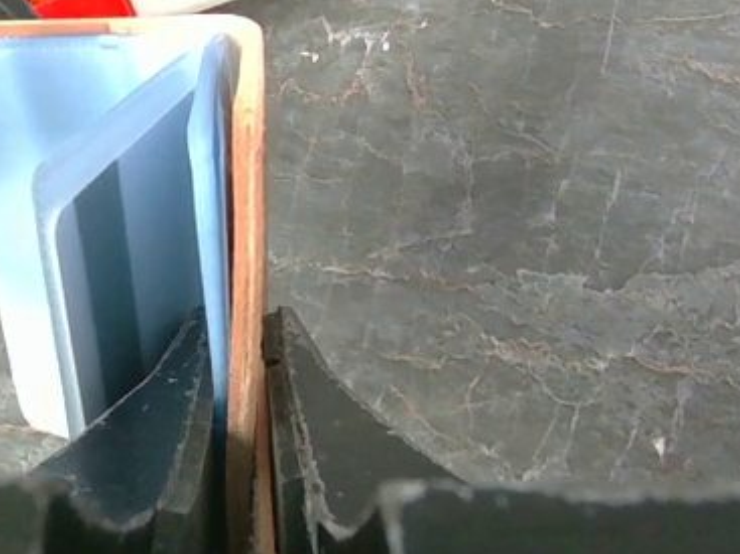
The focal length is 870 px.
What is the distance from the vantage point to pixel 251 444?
0.097 meters

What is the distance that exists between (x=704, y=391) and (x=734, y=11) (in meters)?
0.108

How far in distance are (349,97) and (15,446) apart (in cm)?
19.6

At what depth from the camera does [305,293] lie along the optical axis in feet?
0.977

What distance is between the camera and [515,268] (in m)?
0.263

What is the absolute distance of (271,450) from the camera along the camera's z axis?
3.76 inches

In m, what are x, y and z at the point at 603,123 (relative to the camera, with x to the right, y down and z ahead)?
(0.067, -0.045, 0.264)

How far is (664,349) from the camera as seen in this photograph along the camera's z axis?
0.235 meters

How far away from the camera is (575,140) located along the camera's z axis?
266 millimetres

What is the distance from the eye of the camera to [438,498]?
3.5cm

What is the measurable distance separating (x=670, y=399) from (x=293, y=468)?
0.169 meters

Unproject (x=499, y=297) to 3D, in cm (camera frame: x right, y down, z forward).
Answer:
(3.6, 0.5, 26.2)

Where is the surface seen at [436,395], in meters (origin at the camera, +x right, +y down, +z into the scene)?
(0.018, 0.034, 0.262)

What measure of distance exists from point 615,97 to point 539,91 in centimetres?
2.4

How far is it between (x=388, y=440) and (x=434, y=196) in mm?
199

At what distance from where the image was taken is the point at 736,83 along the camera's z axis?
0.248 metres

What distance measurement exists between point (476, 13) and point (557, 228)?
0.087 m

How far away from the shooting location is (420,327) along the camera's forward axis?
27.2cm
